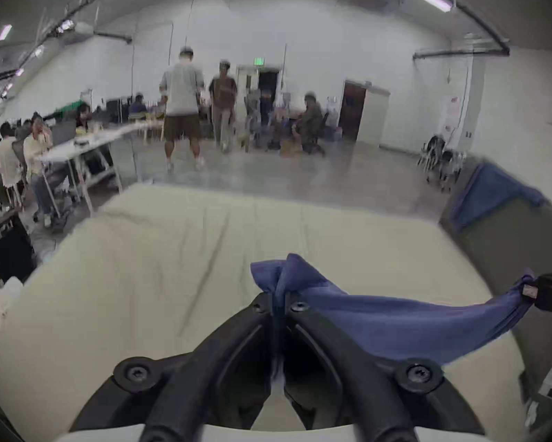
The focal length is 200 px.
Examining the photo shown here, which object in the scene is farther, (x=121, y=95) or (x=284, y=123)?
(x=121, y=95)

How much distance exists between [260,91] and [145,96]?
5805 millimetres

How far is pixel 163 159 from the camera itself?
2.84m

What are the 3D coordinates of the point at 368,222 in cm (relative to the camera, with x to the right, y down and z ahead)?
(47.3, 1.5, 94.2)

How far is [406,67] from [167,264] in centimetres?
808.5

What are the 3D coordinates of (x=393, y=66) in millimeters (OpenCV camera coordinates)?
(3991, -5062, 4413)

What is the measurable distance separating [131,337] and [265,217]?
2.302 ft

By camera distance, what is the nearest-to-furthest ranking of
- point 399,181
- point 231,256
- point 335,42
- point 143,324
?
point 143,324, point 231,256, point 399,181, point 335,42

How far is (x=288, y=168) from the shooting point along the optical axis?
9.918 feet

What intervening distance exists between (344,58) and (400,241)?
6.58m

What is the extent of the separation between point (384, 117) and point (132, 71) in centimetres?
968.9

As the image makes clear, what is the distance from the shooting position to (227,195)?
3.330ft

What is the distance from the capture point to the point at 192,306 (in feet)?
1.58

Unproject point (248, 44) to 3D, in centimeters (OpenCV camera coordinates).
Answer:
(-87.9, -554.5, 449.0)

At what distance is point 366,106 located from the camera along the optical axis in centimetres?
539.2

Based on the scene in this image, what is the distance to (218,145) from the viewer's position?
12.573 ft

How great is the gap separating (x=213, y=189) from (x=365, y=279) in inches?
75.16

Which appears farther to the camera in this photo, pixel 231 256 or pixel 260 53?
pixel 260 53

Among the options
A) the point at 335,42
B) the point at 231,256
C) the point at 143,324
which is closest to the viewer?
the point at 143,324

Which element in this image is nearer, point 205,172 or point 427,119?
point 205,172

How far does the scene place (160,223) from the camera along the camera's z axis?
74.9cm

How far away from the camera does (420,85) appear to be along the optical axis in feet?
14.99

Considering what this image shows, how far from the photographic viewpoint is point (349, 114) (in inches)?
221.68
